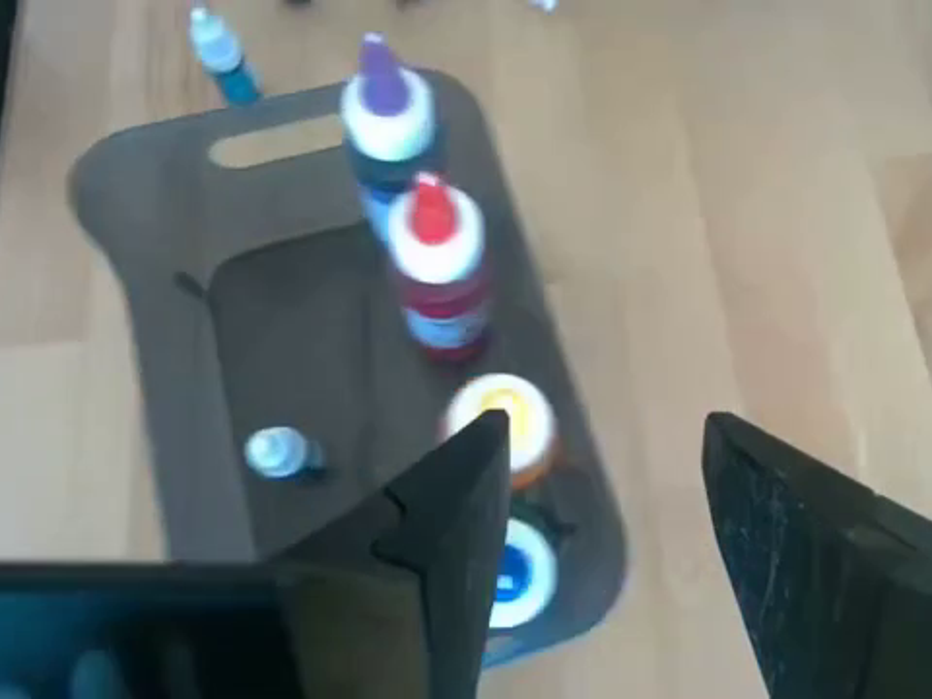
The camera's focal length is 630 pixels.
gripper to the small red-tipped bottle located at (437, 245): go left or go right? Left
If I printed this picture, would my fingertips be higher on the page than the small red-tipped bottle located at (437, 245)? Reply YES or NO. NO
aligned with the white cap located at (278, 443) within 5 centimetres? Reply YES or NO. NO
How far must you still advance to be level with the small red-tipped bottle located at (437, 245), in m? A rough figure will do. About 0.10 metres
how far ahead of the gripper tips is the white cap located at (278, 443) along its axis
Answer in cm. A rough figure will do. About 10 centimetres
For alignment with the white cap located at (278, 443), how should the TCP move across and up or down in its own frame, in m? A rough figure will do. Left by 0.10 metres, down by 0.05 metres
